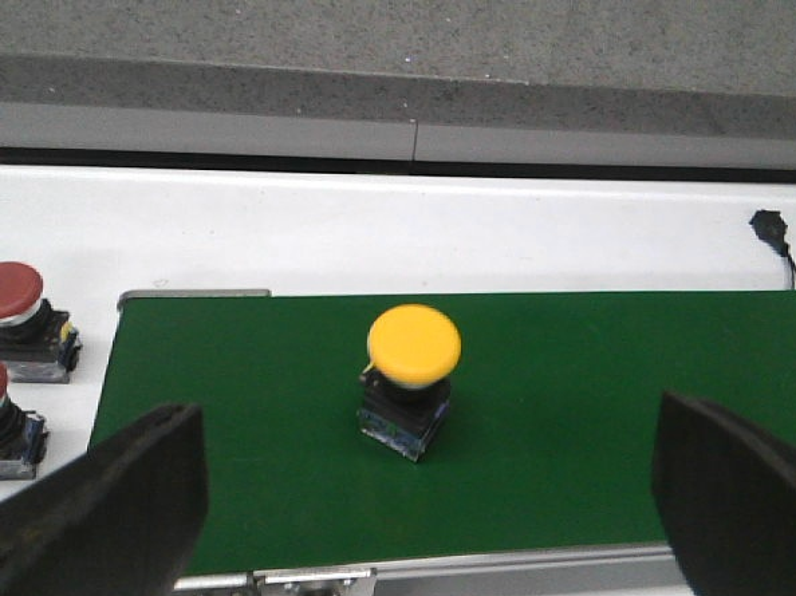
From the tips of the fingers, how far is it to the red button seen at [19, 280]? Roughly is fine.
32 cm.

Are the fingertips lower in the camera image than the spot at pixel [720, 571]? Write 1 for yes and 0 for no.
0.

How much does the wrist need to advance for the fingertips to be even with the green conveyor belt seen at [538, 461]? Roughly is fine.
18 cm.

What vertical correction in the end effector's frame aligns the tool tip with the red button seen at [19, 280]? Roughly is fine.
Down 4 cm.

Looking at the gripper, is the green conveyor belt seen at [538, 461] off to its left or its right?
Right.

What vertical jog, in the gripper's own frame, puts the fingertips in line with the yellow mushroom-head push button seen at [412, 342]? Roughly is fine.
Down 4 cm.

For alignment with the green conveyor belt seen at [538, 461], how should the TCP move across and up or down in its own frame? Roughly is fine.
Right 6 cm and down 12 cm.

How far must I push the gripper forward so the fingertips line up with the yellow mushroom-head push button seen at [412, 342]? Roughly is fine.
15 cm.

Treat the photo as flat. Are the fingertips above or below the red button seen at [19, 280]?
Below.

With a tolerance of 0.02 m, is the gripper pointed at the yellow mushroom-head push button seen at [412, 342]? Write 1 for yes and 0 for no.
0

